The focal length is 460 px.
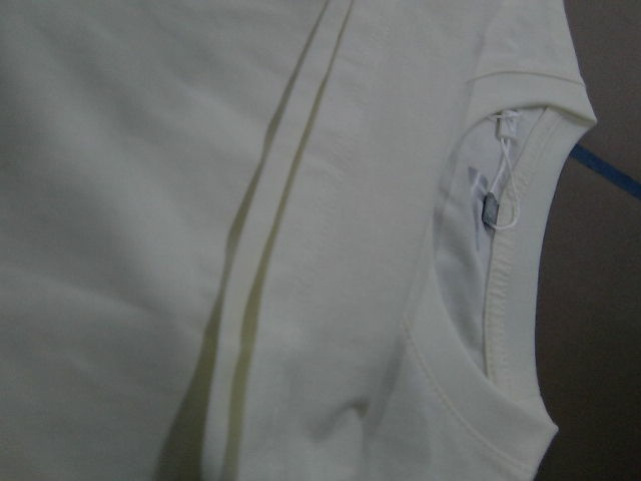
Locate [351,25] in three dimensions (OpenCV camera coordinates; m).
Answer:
(0.013, -0.095, 0.205)

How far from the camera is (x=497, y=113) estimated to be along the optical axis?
0.232 metres

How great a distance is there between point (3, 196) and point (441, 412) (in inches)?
6.59

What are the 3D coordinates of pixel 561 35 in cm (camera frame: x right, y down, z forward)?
(14.0, -11.9, 27.0)

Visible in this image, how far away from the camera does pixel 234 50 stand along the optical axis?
0.183 meters

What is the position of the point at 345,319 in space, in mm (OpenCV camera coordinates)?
(8, 29, 169)

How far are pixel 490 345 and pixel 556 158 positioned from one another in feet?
0.362

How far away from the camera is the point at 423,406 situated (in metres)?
0.176

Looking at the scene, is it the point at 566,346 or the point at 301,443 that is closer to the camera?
the point at 301,443

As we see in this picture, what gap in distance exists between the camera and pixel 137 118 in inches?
6.31

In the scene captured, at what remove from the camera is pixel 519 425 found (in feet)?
0.624

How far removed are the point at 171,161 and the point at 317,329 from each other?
0.078 meters

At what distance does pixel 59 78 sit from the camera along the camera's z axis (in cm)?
15.4

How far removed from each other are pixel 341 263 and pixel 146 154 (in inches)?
3.08

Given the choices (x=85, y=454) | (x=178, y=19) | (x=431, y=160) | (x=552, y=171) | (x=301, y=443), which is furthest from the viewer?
(x=552, y=171)

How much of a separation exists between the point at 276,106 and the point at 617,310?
19.8cm

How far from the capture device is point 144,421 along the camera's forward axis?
0.135m

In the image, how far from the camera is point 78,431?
0.423 feet

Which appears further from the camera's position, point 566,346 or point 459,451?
point 566,346

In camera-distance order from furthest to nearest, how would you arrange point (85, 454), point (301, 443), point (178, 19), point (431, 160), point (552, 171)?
point (552, 171) → point (431, 160) → point (178, 19) → point (301, 443) → point (85, 454)

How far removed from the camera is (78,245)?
5.59 inches

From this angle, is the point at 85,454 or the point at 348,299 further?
the point at 348,299

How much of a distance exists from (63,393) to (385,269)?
0.113 meters
